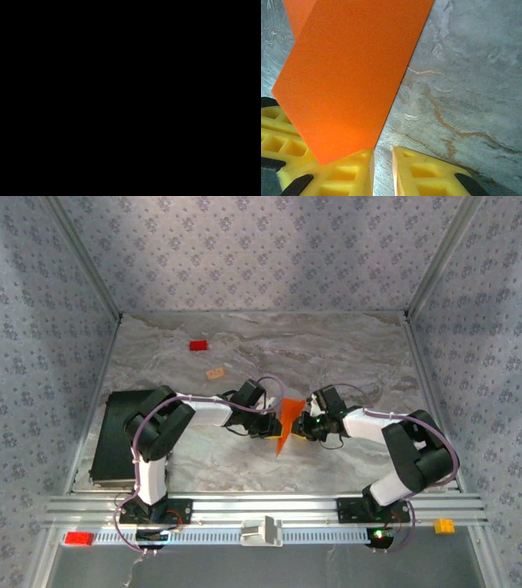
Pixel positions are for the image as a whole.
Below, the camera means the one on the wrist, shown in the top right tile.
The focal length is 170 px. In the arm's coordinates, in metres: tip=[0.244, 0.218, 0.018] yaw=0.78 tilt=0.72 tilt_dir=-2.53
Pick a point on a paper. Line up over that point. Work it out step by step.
Paper: pixel (355, 64)
Spot straight below the gripper: (389, 151)
Error right in the image: about -0.007 m
Error up in the image: about 0.050 m
Image right, in the arm's axes = (cos(yaw), sin(yaw)) = (cos(0.78), sin(0.78)) = (0.711, 0.703)
Image up, in the arm's axes = (-sin(yaw), cos(yaw)) = (-0.703, 0.711)
Move = error right * image right + error up * image up = -0.007 * (0.711, 0.703) + 0.050 * (-0.703, 0.711) = (-0.040, 0.031) m
Goal = tip + move = (0.244, 0.218) + (-0.040, 0.031) = (0.204, 0.249) m
Distance to move = sqrt((-0.040)^2 + 0.031^2) = 0.051 m
Lined up already (within 0.02 m)? 0.051 >= 0.02, so no
